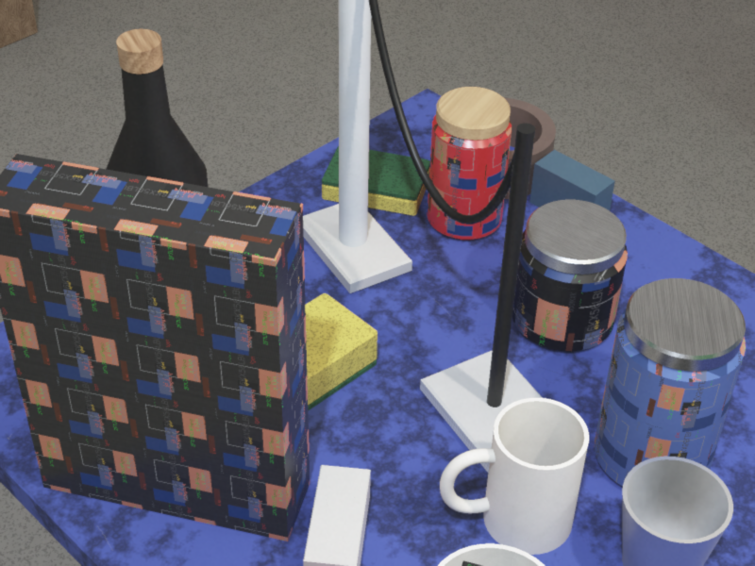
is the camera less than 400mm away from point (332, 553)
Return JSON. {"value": false}
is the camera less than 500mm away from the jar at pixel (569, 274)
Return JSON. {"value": false}
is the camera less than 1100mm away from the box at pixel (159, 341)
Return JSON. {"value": true}
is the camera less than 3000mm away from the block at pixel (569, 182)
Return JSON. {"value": true}
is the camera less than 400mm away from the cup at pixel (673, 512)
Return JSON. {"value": false}
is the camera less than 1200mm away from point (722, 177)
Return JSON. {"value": false}
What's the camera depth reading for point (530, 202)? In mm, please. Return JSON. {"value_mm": 1236}
